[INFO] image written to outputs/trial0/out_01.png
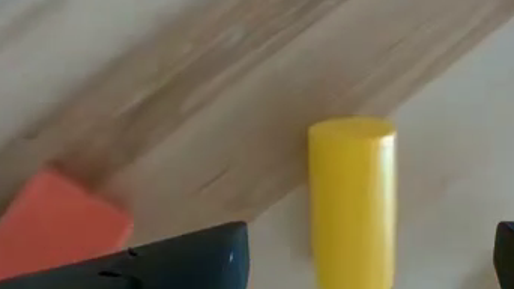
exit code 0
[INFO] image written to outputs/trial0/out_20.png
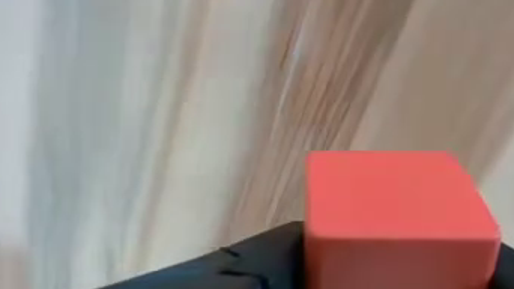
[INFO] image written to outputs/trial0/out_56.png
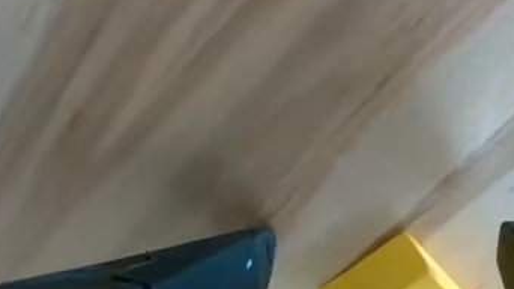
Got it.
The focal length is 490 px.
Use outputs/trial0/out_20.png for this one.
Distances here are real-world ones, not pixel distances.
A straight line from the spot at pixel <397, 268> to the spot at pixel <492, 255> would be 1.5cm long.
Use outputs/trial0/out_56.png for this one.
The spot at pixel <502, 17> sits 8.3cm from the camera.
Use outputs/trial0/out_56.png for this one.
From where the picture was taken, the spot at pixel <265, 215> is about 10.2cm away.
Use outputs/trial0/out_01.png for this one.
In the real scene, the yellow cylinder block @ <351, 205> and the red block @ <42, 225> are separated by 9.1cm, point to point.
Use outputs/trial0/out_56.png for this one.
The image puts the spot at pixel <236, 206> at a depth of 10.0cm.
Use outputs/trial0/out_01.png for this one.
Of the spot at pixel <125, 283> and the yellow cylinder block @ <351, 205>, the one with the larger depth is the yellow cylinder block @ <351, 205>.
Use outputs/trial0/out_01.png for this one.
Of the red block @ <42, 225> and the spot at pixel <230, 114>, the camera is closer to the red block @ <42, 225>.
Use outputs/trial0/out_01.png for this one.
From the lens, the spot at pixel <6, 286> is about 6.6cm away.
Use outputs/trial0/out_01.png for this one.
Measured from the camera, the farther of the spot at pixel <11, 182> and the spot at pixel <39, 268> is the spot at pixel <11, 182>.
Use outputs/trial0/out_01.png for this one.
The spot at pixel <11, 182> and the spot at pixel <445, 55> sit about 15.6cm from each other.
